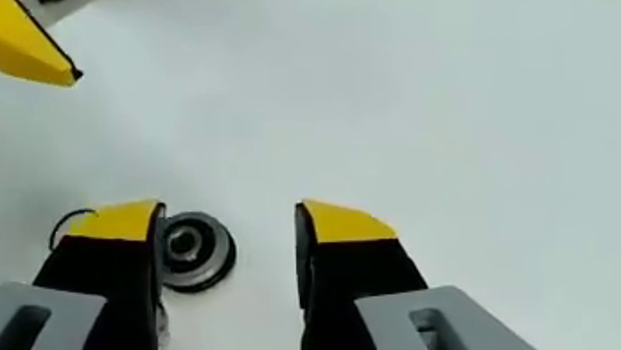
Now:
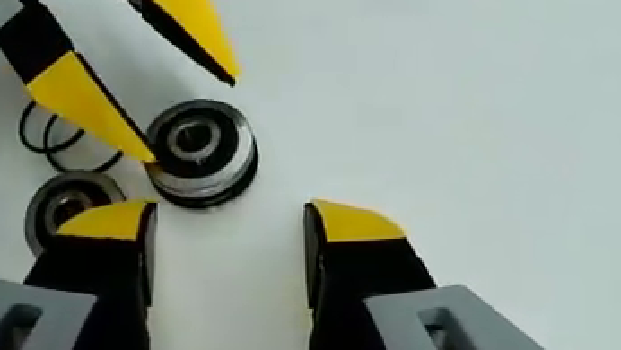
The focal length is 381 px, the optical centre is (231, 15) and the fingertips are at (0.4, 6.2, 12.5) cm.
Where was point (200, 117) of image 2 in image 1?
[186, 227]
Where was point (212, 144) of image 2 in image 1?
[197, 247]
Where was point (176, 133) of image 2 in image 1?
[170, 240]
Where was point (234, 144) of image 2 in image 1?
[213, 242]
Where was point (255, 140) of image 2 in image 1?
[231, 236]
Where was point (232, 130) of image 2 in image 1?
[211, 234]
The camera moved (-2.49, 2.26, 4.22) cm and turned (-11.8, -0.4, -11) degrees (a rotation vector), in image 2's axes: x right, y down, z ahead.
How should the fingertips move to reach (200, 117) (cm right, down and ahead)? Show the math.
Same point in image 1: (186, 227)
Lens distortion: too large to triangulate
Depth by eye ≈ 14.4 cm
Right of the camera = (x - centre x) × depth / focal length = (200 - 231) × 14.4 / 381 = -1.2 cm
Down from the camera = (y - centre y) × depth / focal length = (117 - 15) × 14.4 / 381 = 3.9 cm
Offset = (right, down, depth) - fingertips = (-1.2, 3.9, 14.4) - (0.4, 6.2, 12.5) = (-1.6, -2.3, 1.9) cm
Would the fingertips close on that exact spot? no
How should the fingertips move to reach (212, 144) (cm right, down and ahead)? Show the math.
Same point in image 1: (197, 247)
Lens distortion: too large to triangulate
Depth by eye ≈ 13.2 cm
Right of the camera ≈ -0.7 cm
Down from the camera ≈ 4.7 cm
Offset = (right, down, depth) - fingertips = (-0.7, 4.7, 13.2) - (0.4, 6.2, 12.5) = (-1.1, -1.5, 0.7) cm
Would the fingertips close on that exact spot? maybe
